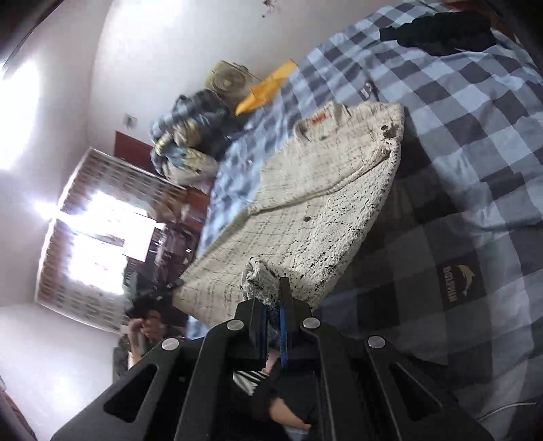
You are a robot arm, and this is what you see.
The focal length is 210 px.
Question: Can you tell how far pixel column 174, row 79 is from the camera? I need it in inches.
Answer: about 68.9 inches

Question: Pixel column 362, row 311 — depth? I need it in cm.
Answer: about 27.4 centimetres

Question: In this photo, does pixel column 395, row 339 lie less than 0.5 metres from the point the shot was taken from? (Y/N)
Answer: Y

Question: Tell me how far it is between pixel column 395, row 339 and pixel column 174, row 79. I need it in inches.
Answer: about 108.6 inches

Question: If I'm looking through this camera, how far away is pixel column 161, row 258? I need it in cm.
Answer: about 249.5 centimetres

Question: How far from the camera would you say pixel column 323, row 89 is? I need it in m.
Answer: about 0.564 metres

